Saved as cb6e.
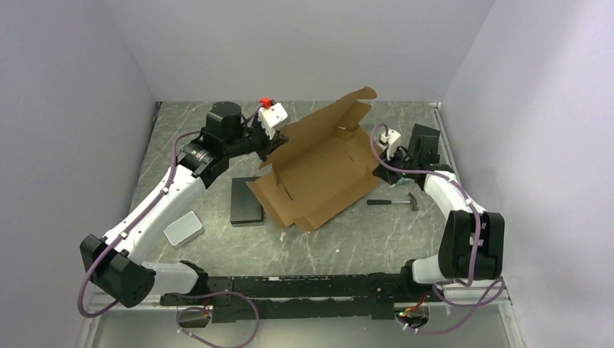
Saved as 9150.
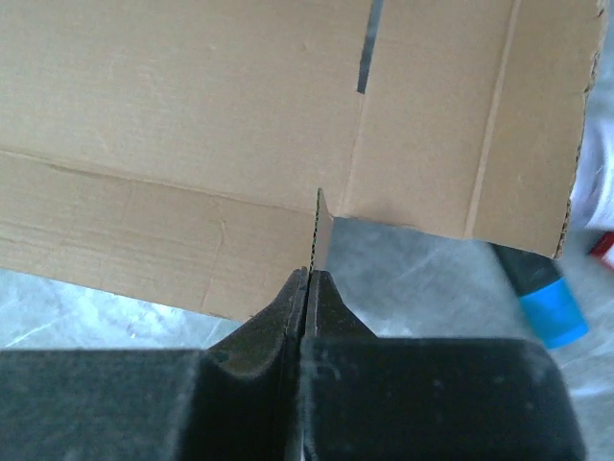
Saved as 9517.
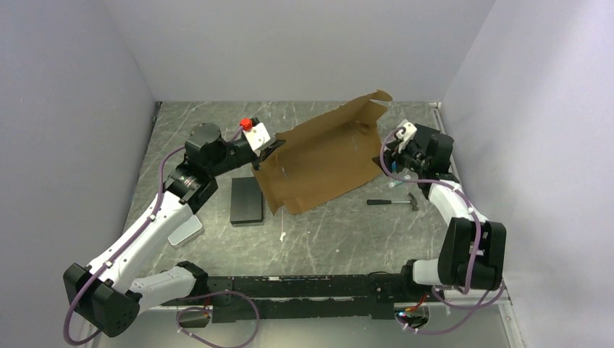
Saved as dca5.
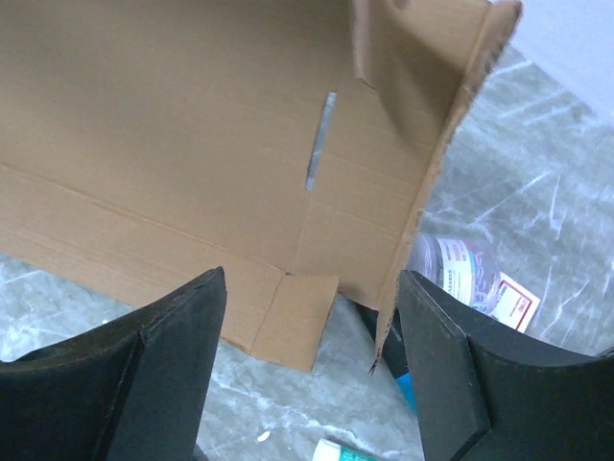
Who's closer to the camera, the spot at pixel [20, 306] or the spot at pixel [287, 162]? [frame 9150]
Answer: The spot at pixel [287, 162].
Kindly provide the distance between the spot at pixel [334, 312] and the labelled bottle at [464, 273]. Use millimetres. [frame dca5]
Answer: Somewhere around 95 millimeters.
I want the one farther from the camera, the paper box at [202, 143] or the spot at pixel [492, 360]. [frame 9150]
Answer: The paper box at [202, 143].
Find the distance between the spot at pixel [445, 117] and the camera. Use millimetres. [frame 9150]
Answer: Looks like 191 millimeters.
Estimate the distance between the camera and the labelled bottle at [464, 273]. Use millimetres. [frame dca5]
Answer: 261 millimeters from the camera.
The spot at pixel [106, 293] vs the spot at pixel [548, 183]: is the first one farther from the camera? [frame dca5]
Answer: No.
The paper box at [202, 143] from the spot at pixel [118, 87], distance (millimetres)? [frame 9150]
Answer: I'd say 54 millimeters.
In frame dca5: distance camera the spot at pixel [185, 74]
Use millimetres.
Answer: Close to 244 millimeters.
